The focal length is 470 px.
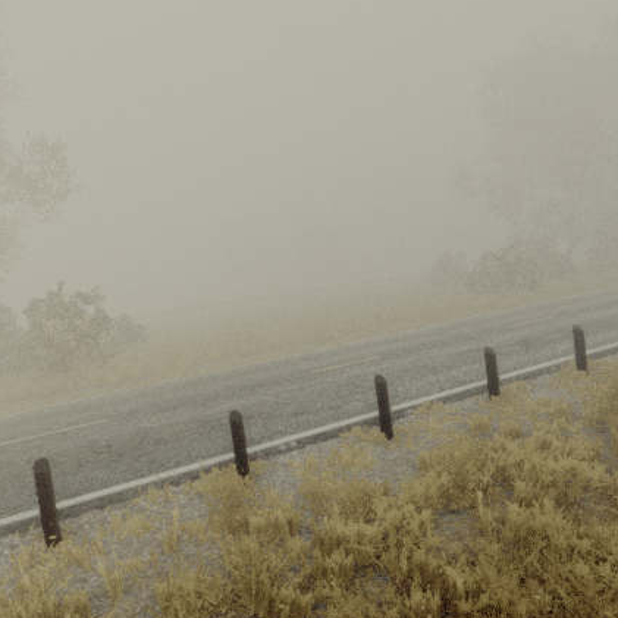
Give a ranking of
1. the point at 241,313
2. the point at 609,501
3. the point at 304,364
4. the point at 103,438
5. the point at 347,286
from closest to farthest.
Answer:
1. the point at 609,501
2. the point at 103,438
3. the point at 304,364
4. the point at 241,313
5. the point at 347,286

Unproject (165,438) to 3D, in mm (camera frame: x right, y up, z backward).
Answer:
(-2671, -2382, -8358)

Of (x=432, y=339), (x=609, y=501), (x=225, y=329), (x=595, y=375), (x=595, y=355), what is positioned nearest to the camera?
(x=609, y=501)

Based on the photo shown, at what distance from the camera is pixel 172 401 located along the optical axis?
428 inches

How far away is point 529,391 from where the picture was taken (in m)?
9.84

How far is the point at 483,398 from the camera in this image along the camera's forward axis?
31.5ft

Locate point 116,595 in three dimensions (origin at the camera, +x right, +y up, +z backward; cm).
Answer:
(-188, -278, -437)

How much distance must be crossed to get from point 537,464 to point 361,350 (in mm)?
9612

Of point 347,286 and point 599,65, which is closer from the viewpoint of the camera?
point 599,65

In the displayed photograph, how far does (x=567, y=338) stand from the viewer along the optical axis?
44.4 feet

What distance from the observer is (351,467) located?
6.96 meters

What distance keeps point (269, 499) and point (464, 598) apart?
8.66 feet

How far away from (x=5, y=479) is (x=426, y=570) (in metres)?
6.53

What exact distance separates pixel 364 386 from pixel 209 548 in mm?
5955

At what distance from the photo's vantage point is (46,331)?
16066mm

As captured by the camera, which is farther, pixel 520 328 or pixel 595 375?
pixel 520 328

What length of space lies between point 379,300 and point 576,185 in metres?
16.2

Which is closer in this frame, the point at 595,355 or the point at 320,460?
the point at 320,460

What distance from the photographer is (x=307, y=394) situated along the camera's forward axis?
1037 centimetres

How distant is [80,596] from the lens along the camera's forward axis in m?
4.13

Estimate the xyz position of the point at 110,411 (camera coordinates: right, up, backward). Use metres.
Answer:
(-4.68, -2.43, -10.52)

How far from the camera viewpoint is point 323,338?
1906cm
